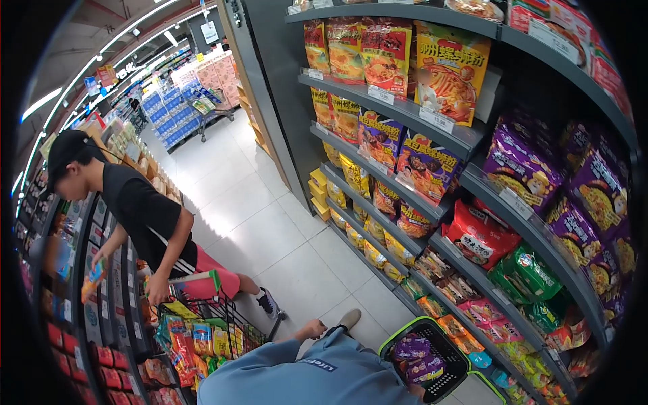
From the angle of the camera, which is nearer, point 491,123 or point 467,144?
point 467,144

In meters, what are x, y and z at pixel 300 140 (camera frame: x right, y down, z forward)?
(-0.186, -0.382, 1.310)

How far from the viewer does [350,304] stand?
142.5 cm

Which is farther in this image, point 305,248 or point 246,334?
point 305,248

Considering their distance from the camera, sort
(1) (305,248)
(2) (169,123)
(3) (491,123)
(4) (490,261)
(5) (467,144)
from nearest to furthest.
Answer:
(5) (467,144) → (3) (491,123) → (4) (490,261) → (1) (305,248) → (2) (169,123)

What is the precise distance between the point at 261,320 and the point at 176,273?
1.005 metres

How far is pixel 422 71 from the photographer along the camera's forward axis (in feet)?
1.426

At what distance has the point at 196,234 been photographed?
2004 mm

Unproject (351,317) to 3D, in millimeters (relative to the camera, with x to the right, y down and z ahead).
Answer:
(160, 862, 1322)

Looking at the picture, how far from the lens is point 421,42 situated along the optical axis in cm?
37.5

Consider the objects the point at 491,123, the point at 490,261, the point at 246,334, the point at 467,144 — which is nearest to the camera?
the point at 467,144

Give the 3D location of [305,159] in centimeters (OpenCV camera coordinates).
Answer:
(-16.7, -28.2, 144.2)

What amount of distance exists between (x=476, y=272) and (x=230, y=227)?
7.153 feet

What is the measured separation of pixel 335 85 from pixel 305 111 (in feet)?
1.774

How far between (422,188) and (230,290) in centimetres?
105.2

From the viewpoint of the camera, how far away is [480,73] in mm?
324

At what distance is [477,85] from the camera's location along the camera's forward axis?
0.350 m

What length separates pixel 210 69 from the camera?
309.8 centimetres

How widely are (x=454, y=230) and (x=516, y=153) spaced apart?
0.391 m

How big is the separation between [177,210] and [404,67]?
0.841 metres

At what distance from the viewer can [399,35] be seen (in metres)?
0.395

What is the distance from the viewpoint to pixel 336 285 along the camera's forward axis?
154.9 centimetres
